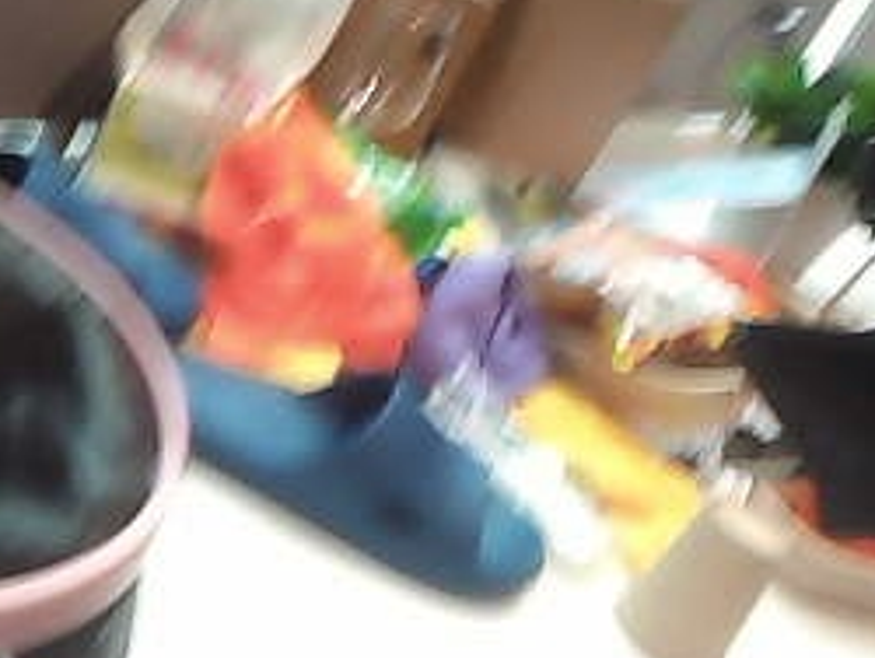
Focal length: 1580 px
Width-wise, the dark blue slipper at (351, 456) comes in at 0.09 m.
At its longest, the dark blue slipper at (351, 456) measures roughly 0.23 m.
